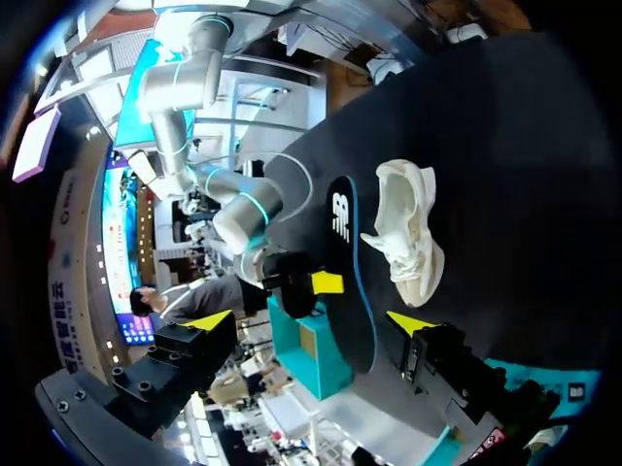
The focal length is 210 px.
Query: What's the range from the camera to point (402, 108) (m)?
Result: 0.371 meters.
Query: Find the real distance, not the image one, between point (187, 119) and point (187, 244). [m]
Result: 5.936 meters.
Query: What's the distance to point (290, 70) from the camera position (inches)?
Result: 62.2 inches.
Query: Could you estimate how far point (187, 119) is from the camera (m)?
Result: 1.127 meters.
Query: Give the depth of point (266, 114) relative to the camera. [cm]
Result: 296.5 centimeters.
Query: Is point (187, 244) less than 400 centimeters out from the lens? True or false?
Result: False.
